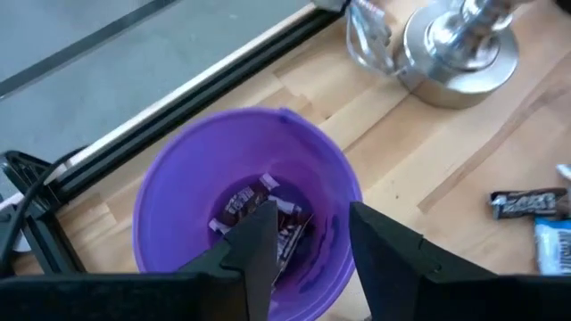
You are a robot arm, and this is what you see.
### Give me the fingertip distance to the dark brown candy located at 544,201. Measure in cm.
30.2cm

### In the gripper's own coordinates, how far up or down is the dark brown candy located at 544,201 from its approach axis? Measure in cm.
down: 7.8cm

